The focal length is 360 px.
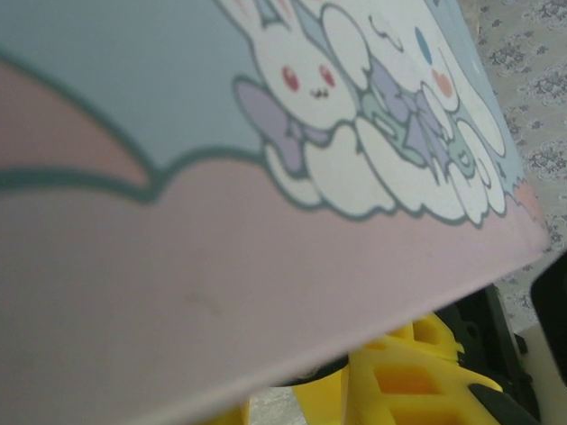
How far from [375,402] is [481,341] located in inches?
4.26

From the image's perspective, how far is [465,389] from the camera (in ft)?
0.20

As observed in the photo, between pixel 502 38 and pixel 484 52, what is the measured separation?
3.1cm

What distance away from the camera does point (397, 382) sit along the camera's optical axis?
0.07 meters

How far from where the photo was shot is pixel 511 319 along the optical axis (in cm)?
58.5

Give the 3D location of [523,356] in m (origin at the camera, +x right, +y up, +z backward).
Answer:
(0.099, -0.060, -0.143)

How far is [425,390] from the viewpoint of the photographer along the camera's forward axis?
0.205ft

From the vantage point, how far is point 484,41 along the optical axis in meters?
0.60

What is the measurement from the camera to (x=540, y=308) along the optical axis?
0.414ft

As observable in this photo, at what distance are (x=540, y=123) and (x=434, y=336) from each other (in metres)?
0.58

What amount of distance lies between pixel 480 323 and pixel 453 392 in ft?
0.34

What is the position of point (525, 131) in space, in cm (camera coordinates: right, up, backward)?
(39.5, 13.2, -56.9)

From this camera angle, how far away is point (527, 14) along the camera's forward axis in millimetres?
560

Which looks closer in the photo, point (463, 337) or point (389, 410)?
point (389, 410)

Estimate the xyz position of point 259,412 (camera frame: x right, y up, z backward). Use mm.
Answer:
(-14, -114, -199)

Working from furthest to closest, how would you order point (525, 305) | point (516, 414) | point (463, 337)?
point (525, 305) > point (463, 337) > point (516, 414)

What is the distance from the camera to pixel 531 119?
56.3 centimetres

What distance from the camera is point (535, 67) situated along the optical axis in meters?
0.56

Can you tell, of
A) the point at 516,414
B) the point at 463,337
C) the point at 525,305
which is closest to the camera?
the point at 516,414

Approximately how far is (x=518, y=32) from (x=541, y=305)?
24.48 inches

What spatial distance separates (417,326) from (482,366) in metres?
0.03

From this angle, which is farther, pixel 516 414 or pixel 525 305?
pixel 525 305
